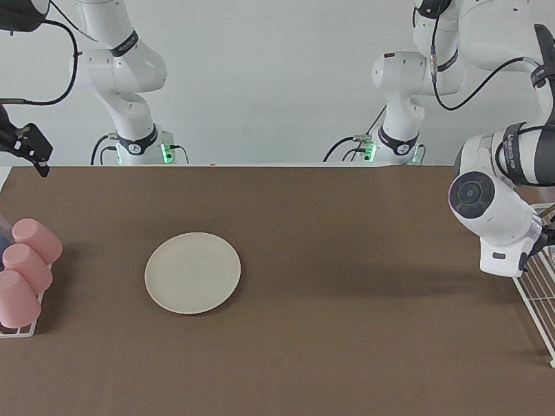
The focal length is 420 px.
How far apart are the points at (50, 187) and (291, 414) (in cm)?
89.5
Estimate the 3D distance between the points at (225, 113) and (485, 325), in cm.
134.8
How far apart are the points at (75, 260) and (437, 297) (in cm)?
88.1
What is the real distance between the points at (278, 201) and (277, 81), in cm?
78.1
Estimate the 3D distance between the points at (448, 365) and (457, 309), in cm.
14.7
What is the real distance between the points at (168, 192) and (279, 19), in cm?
81.6
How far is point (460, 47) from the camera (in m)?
0.749
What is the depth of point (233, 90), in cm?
174.6
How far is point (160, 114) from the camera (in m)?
1.828
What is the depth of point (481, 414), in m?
0.844
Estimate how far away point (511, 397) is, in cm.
86.9
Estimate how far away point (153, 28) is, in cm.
152.9
